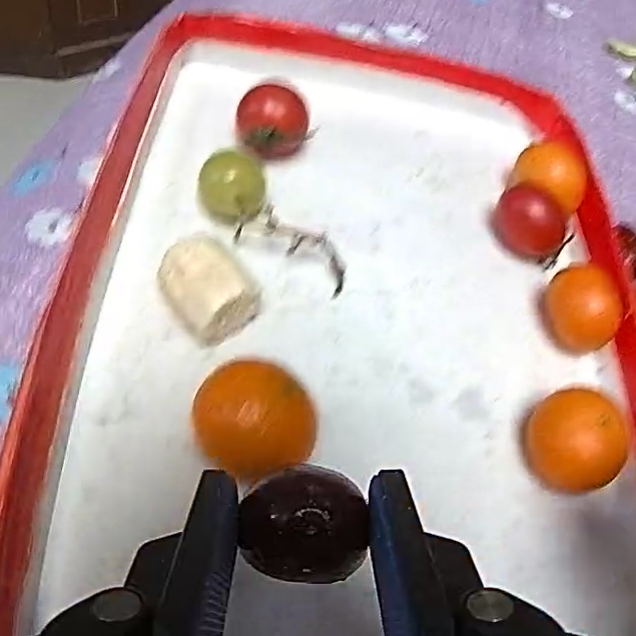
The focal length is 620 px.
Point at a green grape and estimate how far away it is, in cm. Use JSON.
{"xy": [228, 178], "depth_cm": 21.9}
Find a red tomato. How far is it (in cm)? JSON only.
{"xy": [272, 115], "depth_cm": 23.9}
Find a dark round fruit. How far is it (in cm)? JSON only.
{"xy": [306, 522], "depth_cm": 11.2}
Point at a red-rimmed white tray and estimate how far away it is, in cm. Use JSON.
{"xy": [423, 368], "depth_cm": 21.5}
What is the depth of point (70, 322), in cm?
18.1
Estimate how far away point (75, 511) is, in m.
0.167
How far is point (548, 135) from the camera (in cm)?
29.7
